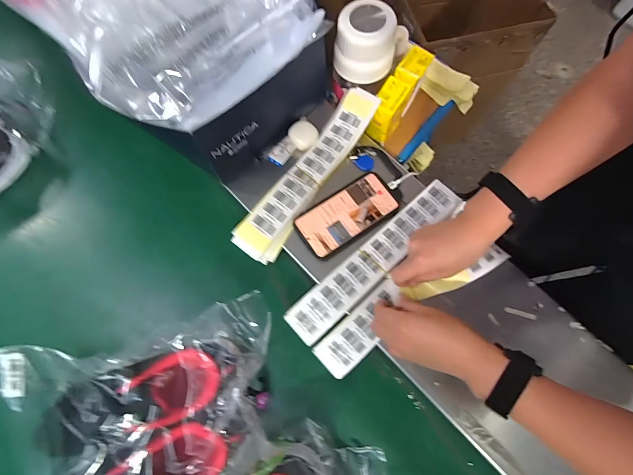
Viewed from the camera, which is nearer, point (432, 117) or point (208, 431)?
point (208, 431)

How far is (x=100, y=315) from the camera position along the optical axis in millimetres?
490

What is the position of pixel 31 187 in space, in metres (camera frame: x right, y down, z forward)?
(-0.478, -0.085, 0.525)

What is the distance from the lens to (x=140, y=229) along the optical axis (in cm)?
52.5

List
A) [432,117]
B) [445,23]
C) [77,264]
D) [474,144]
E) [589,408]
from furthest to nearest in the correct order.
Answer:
1. [474,144]
2. [445,23]
3. [432,117]
4. [77,264]
5. [589,408]

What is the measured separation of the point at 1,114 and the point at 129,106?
274 mm

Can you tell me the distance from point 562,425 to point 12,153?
80.2 centimetres

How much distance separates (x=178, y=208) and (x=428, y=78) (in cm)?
54.6

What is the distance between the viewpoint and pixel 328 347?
0.438m

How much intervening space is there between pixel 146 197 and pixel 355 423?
0.489 metres

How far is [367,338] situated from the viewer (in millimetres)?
436

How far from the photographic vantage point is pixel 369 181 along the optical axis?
51.0 cm

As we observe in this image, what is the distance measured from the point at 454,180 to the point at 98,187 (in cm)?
121.0

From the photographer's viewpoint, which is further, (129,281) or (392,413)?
(129,281)

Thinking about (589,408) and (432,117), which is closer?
(589,408)

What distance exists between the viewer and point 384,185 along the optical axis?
509mm

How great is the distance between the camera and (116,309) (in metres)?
0.490

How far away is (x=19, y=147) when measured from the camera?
1.652ft

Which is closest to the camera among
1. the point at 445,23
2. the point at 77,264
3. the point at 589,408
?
the point at 589,408

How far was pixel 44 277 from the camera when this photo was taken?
509mm

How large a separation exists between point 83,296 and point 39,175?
0.733ft

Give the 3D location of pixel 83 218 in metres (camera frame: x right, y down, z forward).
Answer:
(-0.392, -0.032, 0.526)

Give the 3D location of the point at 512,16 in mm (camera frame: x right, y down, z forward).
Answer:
(636, -720, 1016)
